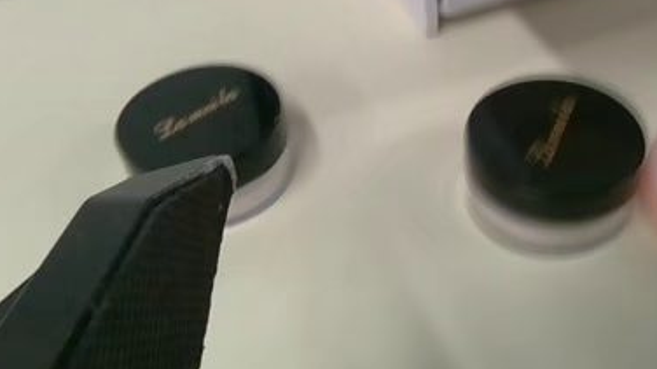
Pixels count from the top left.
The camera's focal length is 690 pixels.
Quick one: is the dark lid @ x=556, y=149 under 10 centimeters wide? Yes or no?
yes
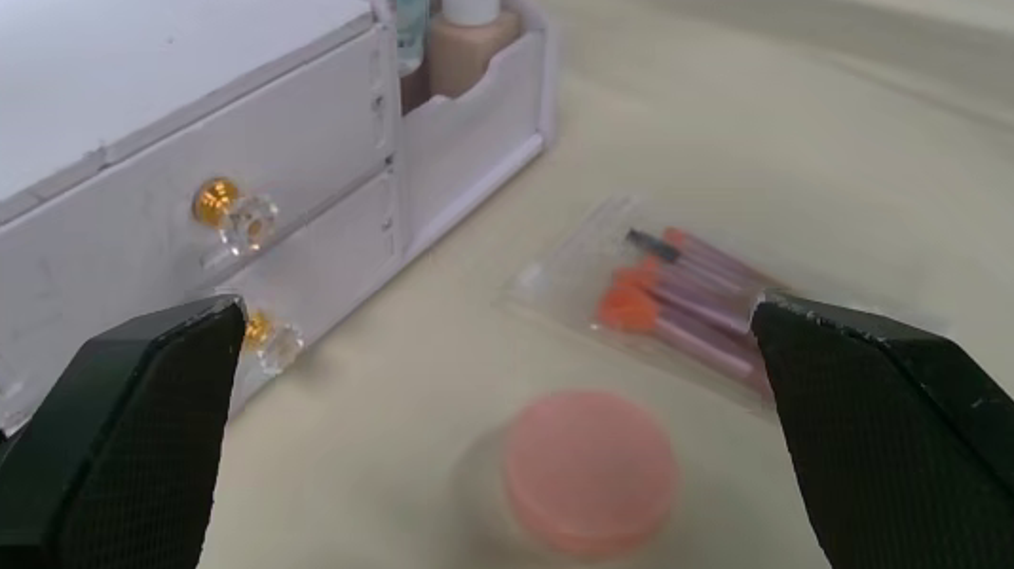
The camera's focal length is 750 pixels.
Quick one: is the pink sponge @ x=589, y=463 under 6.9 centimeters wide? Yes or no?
yes
